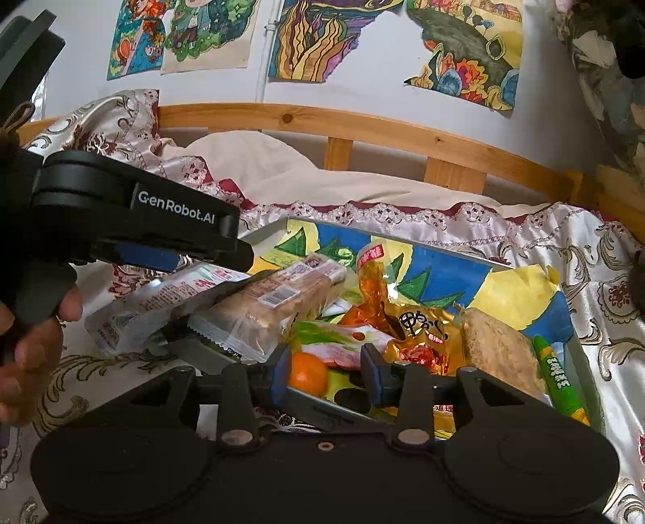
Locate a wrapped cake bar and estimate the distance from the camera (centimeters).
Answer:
(277, 297), 18.8 centimeters

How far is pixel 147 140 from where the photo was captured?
1.449ft

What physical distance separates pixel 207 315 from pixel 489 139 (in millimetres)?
605

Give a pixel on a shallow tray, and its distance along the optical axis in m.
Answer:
[475,259], 0.323 m

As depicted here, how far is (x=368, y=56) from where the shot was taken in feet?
1.584

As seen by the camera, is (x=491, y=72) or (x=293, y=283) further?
(x=491, y=72)

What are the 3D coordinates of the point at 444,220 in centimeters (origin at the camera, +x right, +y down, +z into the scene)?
(17.7, -8.6, 42.1)

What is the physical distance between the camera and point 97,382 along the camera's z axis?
6.08 inches

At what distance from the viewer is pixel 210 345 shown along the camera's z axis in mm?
173

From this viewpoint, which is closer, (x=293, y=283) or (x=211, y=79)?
(x=293, y=283)

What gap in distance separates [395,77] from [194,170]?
1.388 feet

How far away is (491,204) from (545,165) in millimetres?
220

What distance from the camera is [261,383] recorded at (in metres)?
0.092

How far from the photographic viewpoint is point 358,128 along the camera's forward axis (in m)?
0.501

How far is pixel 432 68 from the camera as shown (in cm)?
46.8

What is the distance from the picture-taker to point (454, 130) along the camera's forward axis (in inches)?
20.22

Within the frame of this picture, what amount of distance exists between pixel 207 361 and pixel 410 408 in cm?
15.3

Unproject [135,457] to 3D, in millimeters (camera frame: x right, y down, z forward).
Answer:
(-37, 35, 42)

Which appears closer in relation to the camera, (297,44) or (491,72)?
(491,72)
